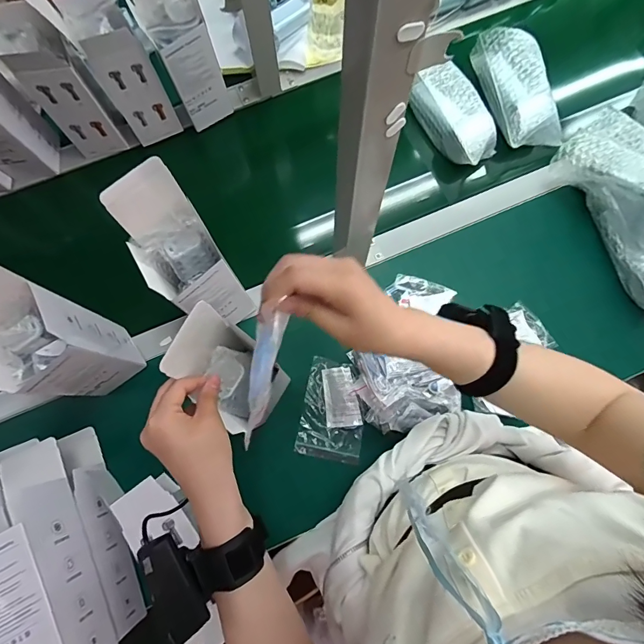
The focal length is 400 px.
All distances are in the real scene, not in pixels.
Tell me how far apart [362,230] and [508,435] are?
29.2 centimetres

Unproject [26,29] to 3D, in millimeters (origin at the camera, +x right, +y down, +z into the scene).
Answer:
(-363, -358, 488)

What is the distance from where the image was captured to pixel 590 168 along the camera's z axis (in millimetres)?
555

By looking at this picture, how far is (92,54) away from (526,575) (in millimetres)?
660

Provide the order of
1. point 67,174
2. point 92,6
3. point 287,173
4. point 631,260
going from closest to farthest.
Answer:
point 92,6 → point 631,260 → point 67,174 → point 287,173

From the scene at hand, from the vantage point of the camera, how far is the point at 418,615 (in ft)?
0.751

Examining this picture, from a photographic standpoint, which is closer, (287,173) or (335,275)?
(335,275)

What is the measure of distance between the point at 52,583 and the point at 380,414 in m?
0.393

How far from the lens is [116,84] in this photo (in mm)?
535

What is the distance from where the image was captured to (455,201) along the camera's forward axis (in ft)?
2.287

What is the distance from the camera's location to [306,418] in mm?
548

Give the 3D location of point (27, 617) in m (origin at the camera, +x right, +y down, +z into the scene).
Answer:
(-0.276, 0.276, 0.372)

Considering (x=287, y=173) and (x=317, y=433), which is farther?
(x=287, y=173)

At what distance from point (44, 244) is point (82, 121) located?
30.8cm

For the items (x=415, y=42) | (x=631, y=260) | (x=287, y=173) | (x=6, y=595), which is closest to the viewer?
(x=415, y=42)

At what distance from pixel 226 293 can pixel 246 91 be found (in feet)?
1.309

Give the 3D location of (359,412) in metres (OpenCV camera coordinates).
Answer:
(0.051, 0.122, 0.536)

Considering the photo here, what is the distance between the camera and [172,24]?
0.505 meters

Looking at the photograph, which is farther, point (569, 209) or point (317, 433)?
point (569, 209)

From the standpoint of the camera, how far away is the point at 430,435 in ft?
1.470

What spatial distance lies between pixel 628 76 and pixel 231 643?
99.1 centimetres

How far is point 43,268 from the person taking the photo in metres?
0.805

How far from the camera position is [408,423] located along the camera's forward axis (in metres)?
0.521
